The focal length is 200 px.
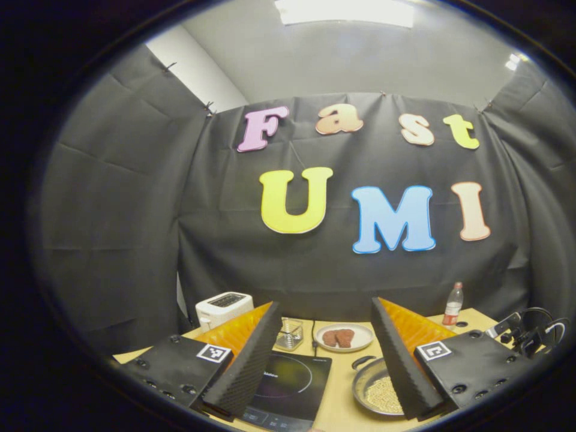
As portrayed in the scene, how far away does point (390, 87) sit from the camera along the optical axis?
5.279 ft

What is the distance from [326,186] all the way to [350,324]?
694 millimetres

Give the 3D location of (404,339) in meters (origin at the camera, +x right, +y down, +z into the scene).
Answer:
(0.060, 0.078, 0.070)

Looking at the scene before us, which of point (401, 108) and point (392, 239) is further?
point (401, 108)

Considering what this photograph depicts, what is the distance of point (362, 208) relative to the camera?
79.2 cm

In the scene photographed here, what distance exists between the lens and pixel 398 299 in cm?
64.9

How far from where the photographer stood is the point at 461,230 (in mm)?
601

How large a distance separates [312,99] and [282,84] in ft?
4.758

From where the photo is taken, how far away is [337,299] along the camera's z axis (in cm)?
74.6

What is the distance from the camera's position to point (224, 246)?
0.957 metres

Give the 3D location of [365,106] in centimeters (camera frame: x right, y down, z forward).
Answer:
(42.1, -74.0, 88.9)

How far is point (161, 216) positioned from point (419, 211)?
1293 mm

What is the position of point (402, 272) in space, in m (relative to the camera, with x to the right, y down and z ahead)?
(0.474, 0.273, 0.670)

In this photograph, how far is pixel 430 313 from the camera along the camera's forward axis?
1.883 ft

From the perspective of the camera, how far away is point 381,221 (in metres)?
0.753

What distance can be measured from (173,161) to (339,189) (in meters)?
0.976

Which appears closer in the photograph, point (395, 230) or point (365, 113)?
point (395, 230)

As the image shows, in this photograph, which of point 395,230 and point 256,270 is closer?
point 395,230

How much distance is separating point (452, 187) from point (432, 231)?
0.281 m

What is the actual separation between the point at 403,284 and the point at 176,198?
1286 mm

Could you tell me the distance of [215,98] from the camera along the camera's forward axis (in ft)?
5.394
